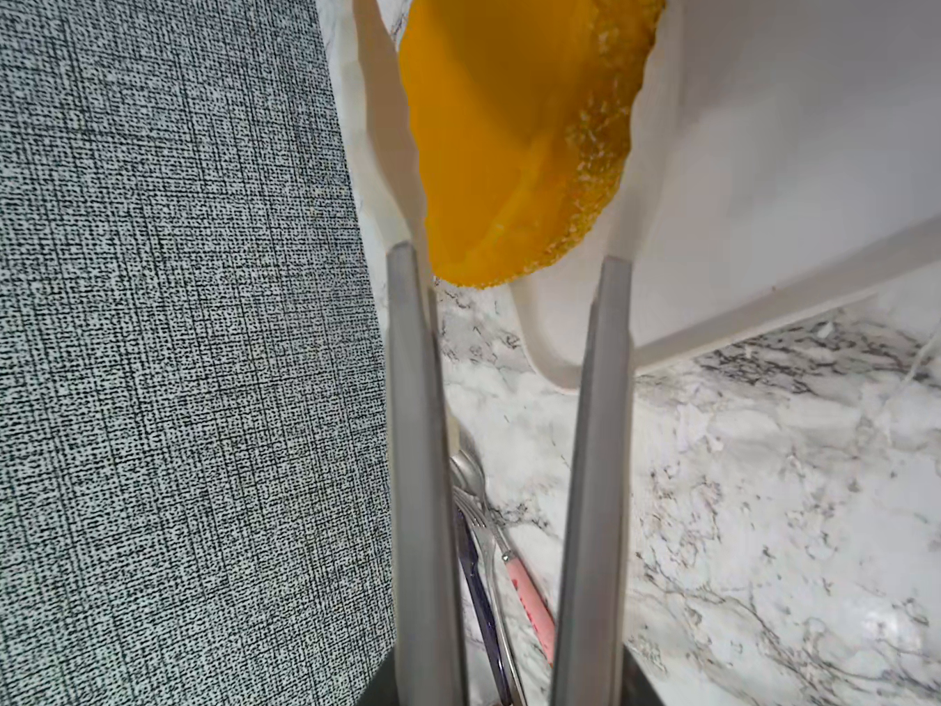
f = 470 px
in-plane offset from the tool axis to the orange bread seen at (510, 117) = 0.3 cm to the right; 9.5 cm up
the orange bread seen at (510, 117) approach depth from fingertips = 9.5 cm
